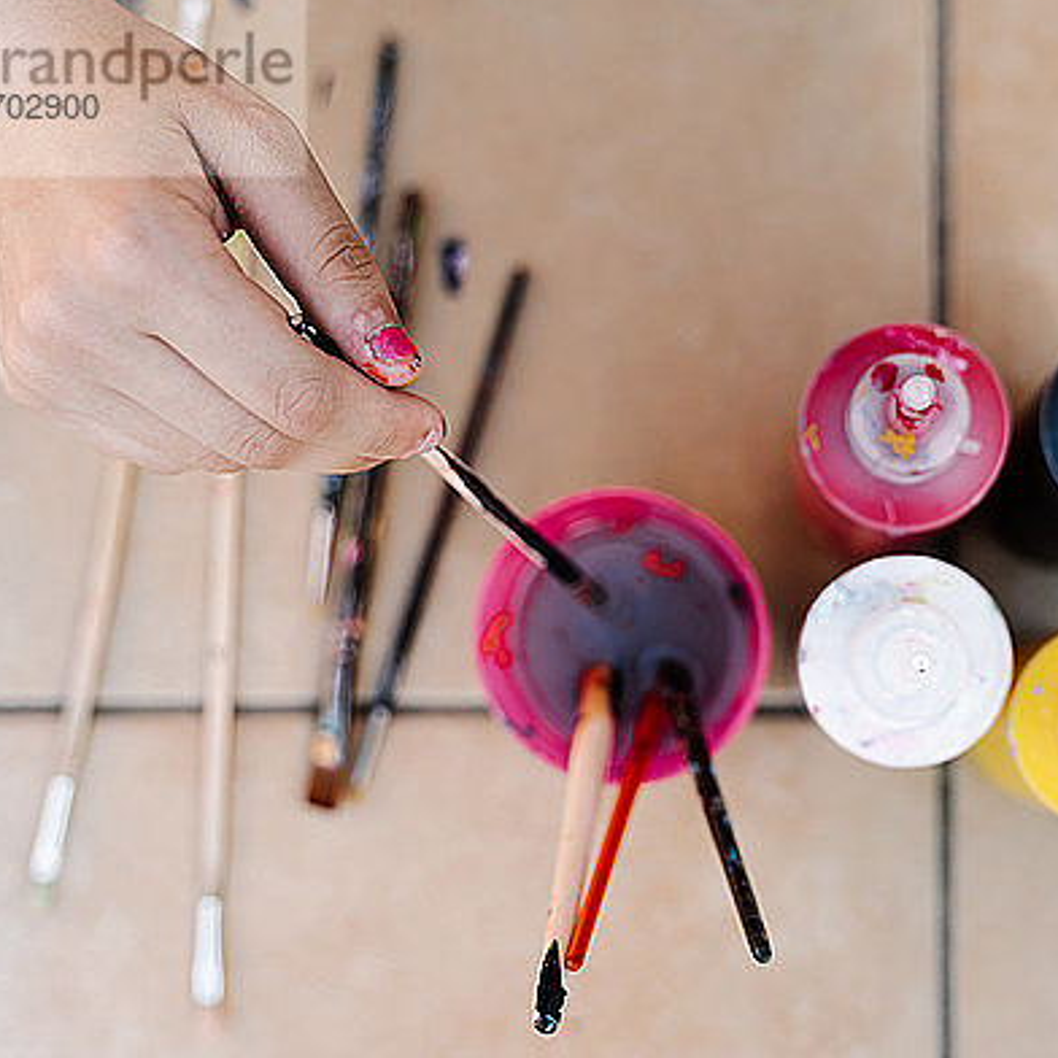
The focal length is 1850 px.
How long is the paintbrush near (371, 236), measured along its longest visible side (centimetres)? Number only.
18.1
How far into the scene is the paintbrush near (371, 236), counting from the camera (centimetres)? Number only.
59.6
